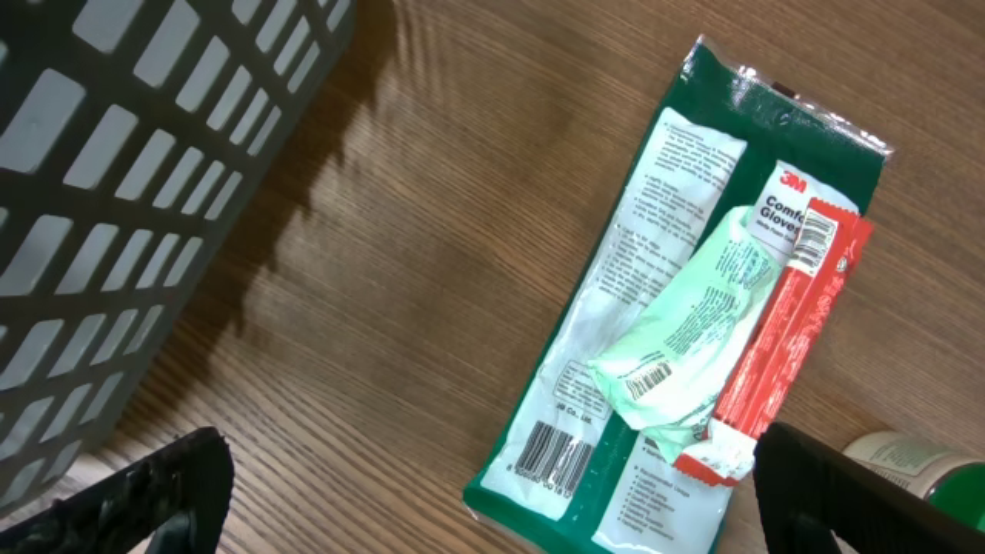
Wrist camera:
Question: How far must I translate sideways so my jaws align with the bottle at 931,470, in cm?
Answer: 21 centimetres right

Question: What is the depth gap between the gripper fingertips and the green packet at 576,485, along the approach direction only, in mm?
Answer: 122 millimetres

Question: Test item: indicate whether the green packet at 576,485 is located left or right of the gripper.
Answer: right

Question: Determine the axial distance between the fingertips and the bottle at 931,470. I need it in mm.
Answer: 104 millimetres

